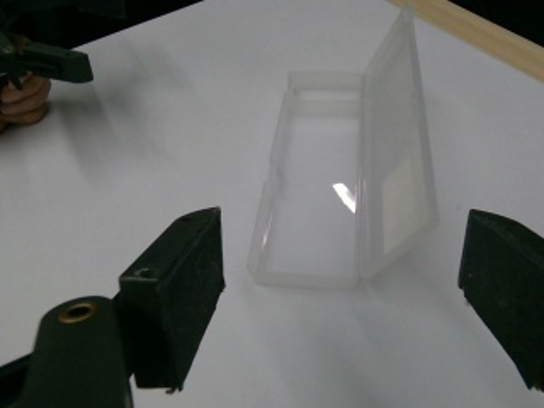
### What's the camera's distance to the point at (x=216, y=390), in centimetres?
Estimated at 21.5 cm.

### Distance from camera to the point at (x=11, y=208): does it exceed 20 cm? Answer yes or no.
yes

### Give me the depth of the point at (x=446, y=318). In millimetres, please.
I'd estimate 217 mm.

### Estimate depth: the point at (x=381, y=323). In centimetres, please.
Roughly 22.2 cm from the viewpoint.

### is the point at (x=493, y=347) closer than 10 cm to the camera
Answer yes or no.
no

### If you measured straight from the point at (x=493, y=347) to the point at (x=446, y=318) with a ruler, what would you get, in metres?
My estimate is 0.030 m.

